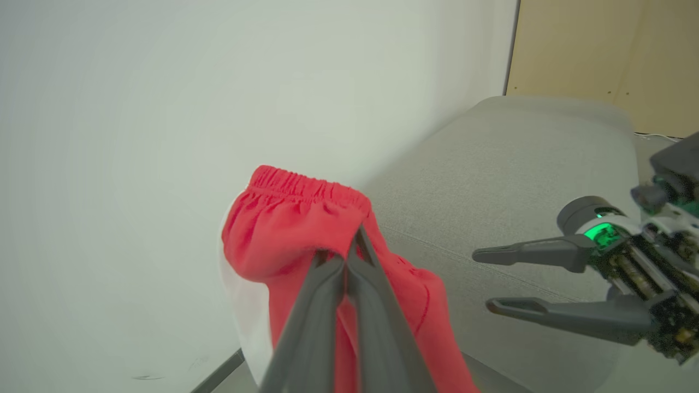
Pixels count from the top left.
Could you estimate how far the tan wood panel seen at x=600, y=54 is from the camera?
1383 mm
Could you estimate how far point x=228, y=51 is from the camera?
436 mm
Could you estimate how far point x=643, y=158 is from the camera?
1175 mm
